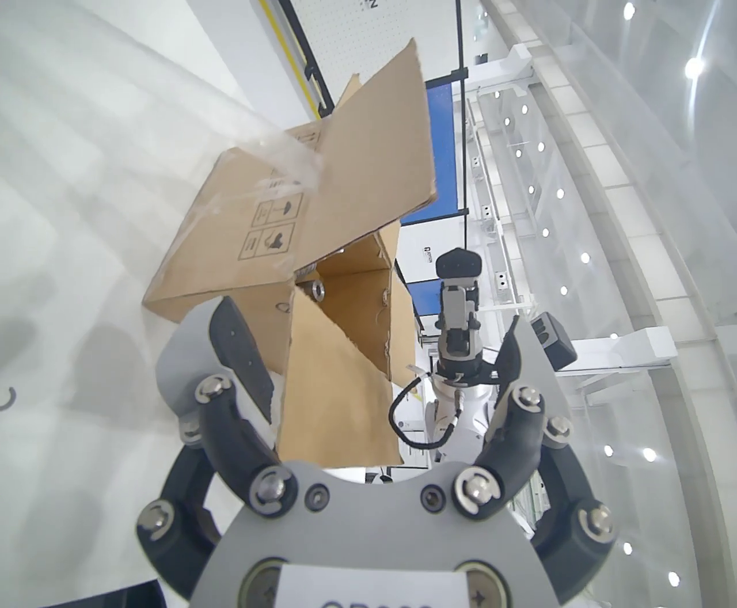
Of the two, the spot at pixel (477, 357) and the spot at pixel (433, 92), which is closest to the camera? spot at pixel (477, 357)
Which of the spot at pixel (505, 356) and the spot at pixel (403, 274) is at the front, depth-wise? spot at pixel (505, 356)
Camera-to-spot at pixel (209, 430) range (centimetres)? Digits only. 7.0
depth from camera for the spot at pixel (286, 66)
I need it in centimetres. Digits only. 174.7
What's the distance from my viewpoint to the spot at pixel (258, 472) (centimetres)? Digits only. 6.5
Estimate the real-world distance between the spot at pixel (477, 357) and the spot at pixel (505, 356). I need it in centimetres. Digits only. 24.1
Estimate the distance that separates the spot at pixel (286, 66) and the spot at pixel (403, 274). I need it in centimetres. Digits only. 305.9
